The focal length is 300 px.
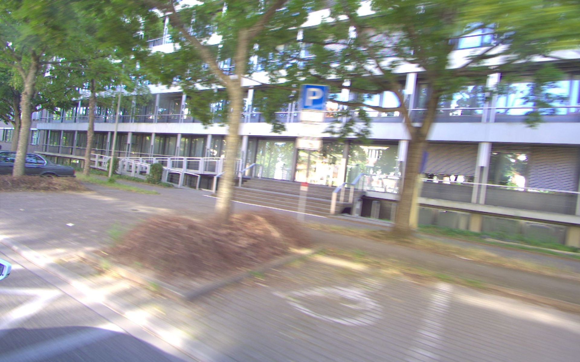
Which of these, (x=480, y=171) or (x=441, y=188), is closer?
(x=480, y=171)

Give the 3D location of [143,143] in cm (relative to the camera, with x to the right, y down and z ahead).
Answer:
(-1526, -450, 3066)

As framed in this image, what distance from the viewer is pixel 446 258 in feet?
22.7

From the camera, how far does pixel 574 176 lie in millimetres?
13403

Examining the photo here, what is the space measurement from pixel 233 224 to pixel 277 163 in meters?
16.9

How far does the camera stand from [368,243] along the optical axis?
7.55 meters

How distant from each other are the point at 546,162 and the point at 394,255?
12.4 meters

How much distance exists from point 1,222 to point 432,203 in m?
16.0

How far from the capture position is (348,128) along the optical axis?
10.7m

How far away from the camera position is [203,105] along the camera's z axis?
1039 cm

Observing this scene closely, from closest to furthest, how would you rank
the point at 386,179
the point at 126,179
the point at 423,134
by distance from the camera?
the point at 423,134, the point at 386,179, the point at 126,179

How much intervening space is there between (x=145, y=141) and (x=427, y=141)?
96.1ft

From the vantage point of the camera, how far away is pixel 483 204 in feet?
46.5

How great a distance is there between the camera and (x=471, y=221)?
15265mm

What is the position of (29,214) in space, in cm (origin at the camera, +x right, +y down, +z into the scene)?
(-640, 59, 729)

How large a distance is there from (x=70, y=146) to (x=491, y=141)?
4597 cm

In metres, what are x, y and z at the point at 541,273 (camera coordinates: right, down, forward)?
(5.41, 1.76, 6.43)

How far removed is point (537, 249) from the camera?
31.5ft

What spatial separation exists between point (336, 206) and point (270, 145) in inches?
412

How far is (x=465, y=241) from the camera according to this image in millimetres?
10147

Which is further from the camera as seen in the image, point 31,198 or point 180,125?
point 180,125

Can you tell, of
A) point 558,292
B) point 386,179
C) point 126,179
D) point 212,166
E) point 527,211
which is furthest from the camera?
point 212,166

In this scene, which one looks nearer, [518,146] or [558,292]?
[558,292]
